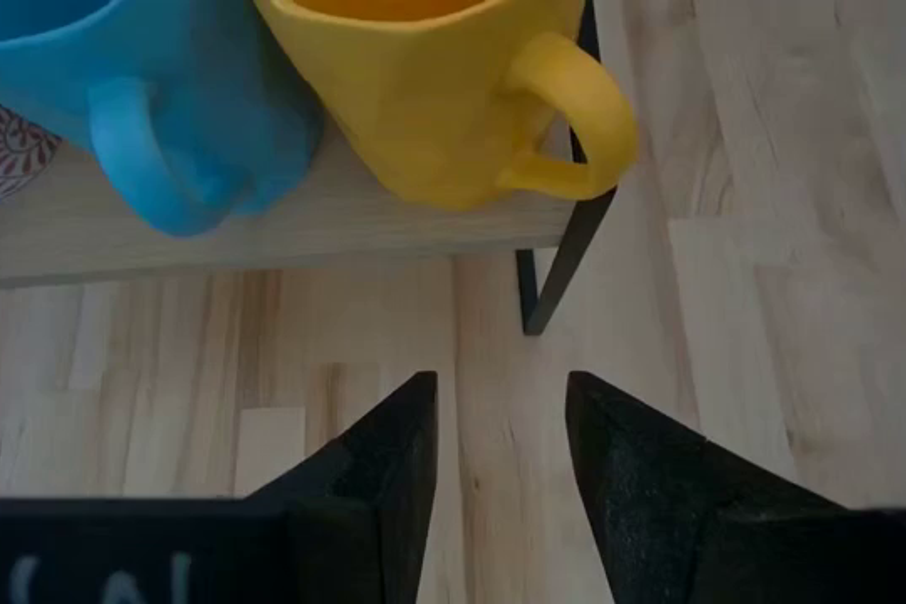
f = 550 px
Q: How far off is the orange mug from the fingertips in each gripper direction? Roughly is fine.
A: left 18mm, then up 60mm, then forward 37mm
